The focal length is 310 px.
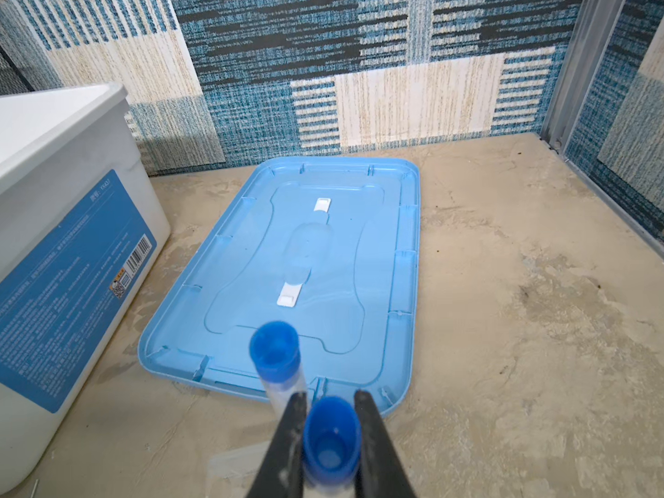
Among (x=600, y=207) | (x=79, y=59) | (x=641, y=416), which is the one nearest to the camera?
(x=641, y=416)

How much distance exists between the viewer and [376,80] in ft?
1.56

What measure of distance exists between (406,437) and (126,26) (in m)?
0.58

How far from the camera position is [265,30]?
0.43m

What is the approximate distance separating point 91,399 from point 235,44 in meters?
0.44

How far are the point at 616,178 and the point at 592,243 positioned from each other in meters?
0.17

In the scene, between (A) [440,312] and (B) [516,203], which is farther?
(B) [516,203]

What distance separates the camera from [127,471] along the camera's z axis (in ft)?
0.76

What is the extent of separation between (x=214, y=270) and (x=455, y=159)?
36.7 cm

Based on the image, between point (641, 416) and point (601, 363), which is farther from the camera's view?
point (601, 363)

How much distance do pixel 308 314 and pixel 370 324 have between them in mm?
59

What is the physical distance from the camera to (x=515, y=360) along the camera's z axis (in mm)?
254

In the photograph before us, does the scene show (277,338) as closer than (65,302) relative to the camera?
Yes

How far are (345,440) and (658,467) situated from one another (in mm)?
250

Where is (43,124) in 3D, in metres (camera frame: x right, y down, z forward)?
(-0.320, -0.130, 0.338)

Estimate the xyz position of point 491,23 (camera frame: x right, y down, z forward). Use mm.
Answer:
(224, -296, 426)

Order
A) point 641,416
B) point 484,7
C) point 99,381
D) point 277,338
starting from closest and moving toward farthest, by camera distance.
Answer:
point 277,338
point 641,416
point 99,381
point 484,7

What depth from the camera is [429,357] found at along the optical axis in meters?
0.26

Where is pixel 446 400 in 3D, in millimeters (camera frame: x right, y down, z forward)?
(87, 107, 240)

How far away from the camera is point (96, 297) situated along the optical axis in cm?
28.6

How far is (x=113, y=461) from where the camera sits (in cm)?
23.8

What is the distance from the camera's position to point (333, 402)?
3.18 inches

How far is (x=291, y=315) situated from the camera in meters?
0.30
